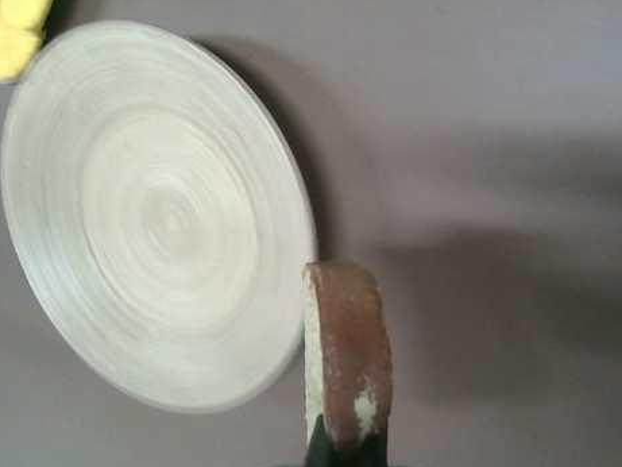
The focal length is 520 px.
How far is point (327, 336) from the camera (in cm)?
14.3
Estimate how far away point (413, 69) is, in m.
0.330
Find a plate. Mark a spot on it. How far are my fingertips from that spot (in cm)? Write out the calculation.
Where the fingertips would meet: at (354, 447), depth ~ 16.4 cm
Plate: at (157, 200), depth ~ 42.6 cm
Ahead = object depth - fingertip depth = 42.6 - 16.4 = 26.2 cm
Right of the fingertips ~ -17.9 cm
Down from the fingertips ~ -10.6 cm
Distance = sqrt(ahead**2 + right**2 + down**2) = sqrt(26.2**2 + (-17.9)**2 + (-10.6)**2) = 33.5 cm
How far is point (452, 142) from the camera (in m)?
0.332
